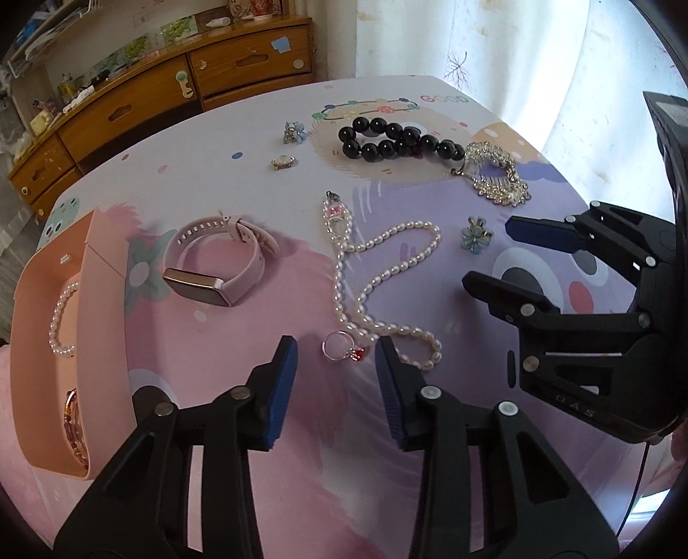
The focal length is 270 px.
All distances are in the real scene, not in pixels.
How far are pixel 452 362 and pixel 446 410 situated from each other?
7.2cm

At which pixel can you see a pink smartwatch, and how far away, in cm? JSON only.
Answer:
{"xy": [215, 267], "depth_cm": 16.1}

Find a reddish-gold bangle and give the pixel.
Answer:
(73,430)

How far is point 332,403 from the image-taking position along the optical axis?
0.396ft

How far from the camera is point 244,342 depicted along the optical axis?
0.137 meters

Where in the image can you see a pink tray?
[103, 267]

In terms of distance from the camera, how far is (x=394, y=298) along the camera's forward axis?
0.149 meters

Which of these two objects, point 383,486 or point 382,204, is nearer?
point 383,486

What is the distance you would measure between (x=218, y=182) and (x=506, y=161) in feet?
0.881

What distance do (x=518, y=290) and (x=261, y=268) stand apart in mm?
143

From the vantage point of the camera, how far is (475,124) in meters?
0.258

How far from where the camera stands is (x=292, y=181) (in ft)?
0.654

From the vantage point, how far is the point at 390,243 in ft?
0.551

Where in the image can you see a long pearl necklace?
(379, 275)

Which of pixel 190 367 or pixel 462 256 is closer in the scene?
pixel 190 367

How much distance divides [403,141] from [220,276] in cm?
17.7

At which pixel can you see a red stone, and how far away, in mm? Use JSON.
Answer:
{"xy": [357, 353], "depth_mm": 133}

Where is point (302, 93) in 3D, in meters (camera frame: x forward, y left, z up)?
(0.293, 0.047, 0.235)

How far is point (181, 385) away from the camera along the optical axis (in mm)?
122

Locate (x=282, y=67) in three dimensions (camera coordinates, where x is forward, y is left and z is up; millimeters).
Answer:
(593, 159, 592)

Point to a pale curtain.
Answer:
(495, 56)

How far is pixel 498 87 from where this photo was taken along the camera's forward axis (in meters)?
0.248

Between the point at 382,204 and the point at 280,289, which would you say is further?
the point at 382,204
